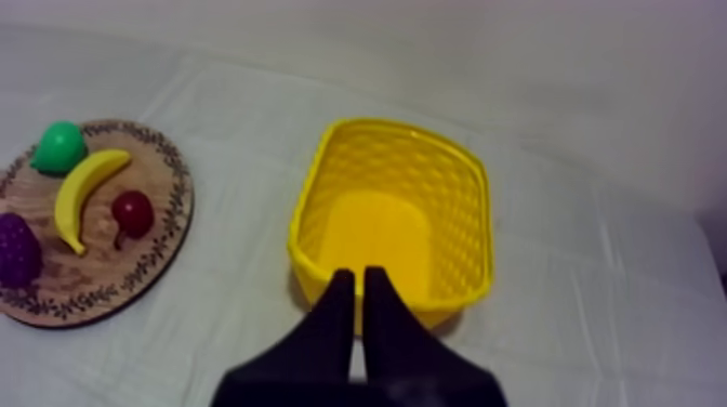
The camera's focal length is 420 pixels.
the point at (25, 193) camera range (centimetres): 40.2
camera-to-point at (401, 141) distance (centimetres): 47.5
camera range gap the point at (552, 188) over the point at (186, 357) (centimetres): 27.0
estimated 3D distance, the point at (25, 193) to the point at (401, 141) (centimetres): 48.9
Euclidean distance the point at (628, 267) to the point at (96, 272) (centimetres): 70.1
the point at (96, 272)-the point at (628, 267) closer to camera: point at (96, 272)
